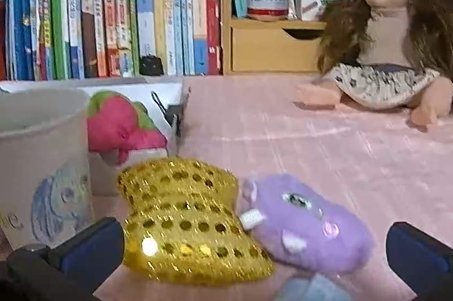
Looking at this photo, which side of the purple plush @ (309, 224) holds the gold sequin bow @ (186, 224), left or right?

left

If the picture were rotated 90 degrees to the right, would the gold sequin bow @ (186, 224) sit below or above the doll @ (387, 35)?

above

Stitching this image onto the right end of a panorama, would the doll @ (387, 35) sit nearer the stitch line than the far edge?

no

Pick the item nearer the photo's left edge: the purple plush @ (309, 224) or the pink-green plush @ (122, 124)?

the pink-green plush

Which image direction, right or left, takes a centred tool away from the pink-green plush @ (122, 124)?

right

